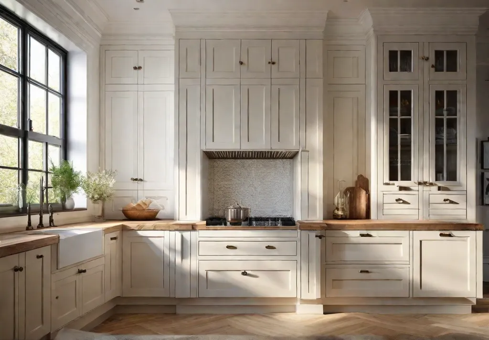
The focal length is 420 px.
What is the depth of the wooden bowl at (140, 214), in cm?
418.4
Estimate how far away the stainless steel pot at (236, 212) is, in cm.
396.3
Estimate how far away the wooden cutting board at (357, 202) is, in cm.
429.3
